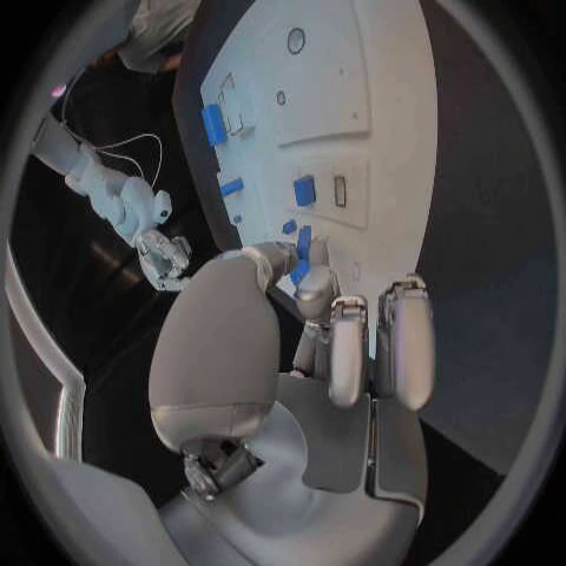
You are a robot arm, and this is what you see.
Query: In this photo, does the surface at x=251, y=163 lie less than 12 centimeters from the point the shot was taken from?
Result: No
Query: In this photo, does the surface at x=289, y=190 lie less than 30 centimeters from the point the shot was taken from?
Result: Yes
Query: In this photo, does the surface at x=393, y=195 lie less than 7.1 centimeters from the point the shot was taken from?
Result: No
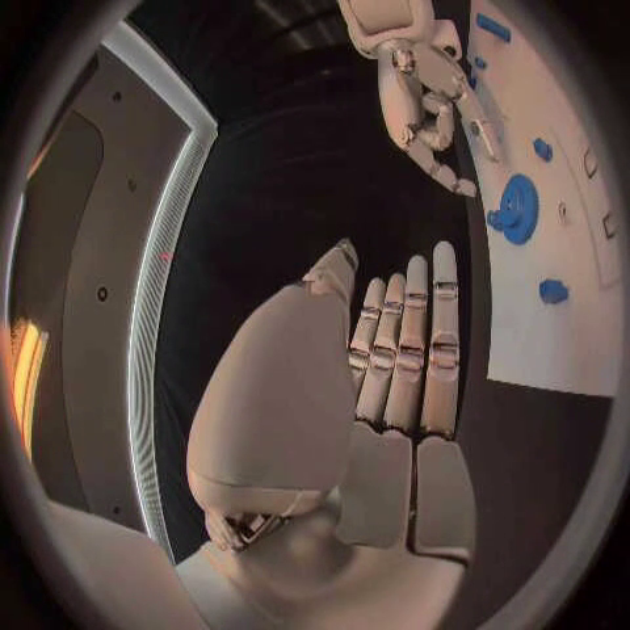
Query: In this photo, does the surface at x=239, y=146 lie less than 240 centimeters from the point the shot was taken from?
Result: Yes
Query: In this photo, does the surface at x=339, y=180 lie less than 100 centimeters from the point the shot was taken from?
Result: Yes
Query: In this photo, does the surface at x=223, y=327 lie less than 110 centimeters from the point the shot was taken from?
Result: Yes
